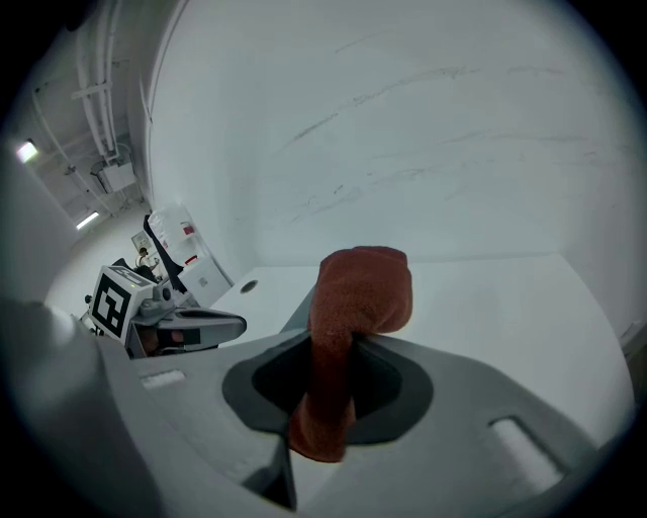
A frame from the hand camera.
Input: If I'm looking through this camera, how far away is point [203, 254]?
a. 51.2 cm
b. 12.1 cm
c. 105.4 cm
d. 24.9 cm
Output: c.
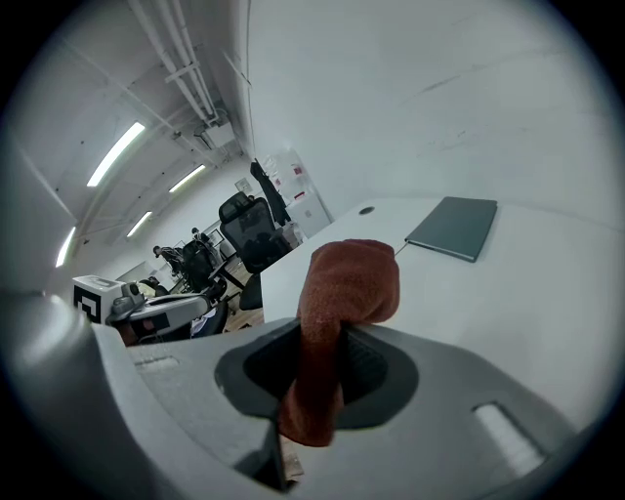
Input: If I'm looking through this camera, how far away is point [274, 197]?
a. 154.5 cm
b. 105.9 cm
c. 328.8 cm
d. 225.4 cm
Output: d.
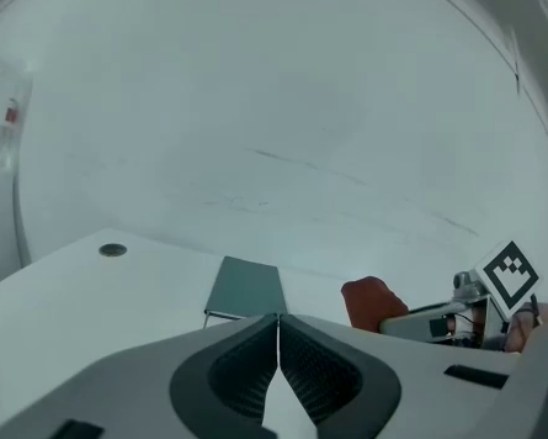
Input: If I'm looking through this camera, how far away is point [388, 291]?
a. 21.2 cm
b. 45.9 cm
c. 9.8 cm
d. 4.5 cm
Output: a.
